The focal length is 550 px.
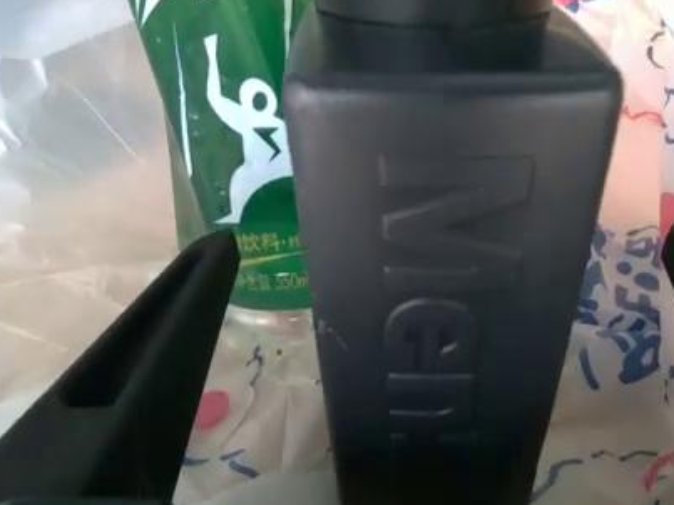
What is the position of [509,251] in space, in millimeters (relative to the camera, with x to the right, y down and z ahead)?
(20, 0, 62)

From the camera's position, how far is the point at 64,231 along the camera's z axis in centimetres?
17.4

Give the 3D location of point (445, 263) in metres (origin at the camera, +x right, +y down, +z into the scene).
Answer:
(0.013, 0.001, 0.064)

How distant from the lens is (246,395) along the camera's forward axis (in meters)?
0.16

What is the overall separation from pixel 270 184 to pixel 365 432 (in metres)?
0.08

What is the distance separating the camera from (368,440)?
8.3cm

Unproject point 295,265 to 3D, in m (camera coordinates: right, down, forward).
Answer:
(-0.011, 0.004, 0.161)

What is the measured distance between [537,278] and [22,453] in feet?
0.21

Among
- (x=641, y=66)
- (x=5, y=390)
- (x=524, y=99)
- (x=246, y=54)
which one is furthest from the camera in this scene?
(x=641, y=66)

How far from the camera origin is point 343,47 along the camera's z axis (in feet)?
0.20

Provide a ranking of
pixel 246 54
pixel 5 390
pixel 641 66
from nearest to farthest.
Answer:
pixel 246 54
pixel 5 390
pixel 641 66

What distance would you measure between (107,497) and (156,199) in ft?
0.43

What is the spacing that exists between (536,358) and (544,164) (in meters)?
0.03

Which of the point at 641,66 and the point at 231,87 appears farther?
the point at 641,66

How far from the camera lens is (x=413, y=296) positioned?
0.07m

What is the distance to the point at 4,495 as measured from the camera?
0.218 ft

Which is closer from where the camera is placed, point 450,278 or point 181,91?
point 450,278

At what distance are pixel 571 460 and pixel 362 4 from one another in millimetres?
103

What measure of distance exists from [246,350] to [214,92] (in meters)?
0.07

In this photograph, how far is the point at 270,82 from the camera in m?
0.14

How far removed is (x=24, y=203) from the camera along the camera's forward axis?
0.538 feet

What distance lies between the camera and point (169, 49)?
0.450 feet

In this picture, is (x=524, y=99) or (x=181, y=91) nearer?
(x=524, y=99)
